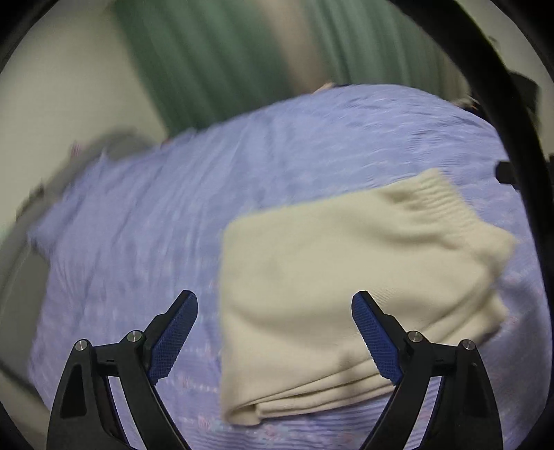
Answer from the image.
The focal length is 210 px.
camera-to-point [386, 204] distance - 8.5 inches
camera-nearest of point [334, 152] and point [171, 111] - Point [334, 152]
camera range to point [179, 246] - 15.2 inches
viewer distance to point [387, 307] - 6.2 inches
how much farther point [112, 113] is than point [246, 404] - 44.1 inches
3D dist point [386, 204] to point [171, 111] - 91.6 inches
